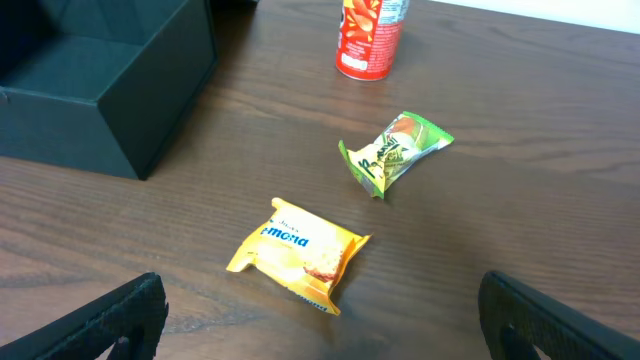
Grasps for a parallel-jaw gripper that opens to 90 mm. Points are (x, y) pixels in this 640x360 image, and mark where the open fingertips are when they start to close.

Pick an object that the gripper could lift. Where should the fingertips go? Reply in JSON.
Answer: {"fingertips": [[276, 311], [318, 212]]}

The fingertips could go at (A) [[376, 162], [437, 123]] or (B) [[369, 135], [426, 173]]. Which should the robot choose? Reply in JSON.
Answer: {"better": "B", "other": "finger_hits_object"}

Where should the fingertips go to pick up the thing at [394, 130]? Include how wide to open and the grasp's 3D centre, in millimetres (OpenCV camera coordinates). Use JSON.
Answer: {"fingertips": [[369, 135], [423, 174]], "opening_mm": 60, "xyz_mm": [70, -22, 289]}

